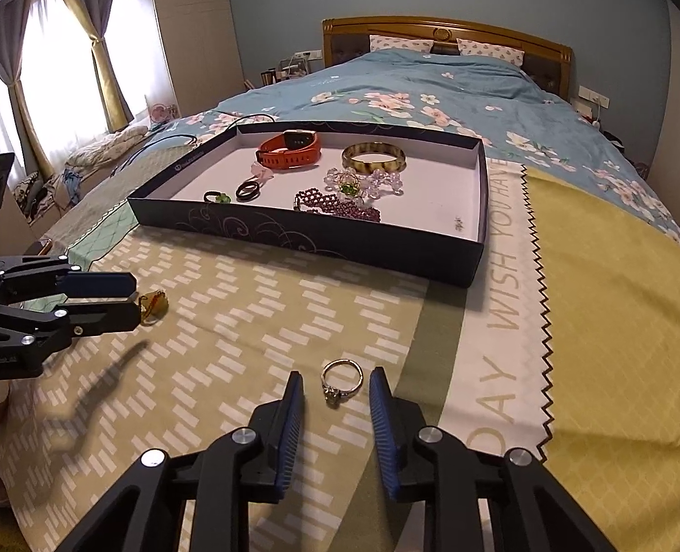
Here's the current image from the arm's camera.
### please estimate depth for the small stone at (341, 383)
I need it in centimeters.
Approximately 12.7 cm

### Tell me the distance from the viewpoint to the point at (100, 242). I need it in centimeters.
Approximately 24.1 cm

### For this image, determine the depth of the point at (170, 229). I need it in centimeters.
Approximately 23.7 cm

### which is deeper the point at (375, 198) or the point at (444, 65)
The point at (444, 65)

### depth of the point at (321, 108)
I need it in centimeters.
Approximately 61.8 cm

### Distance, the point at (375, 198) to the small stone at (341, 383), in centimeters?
Approximately 15.4 cm

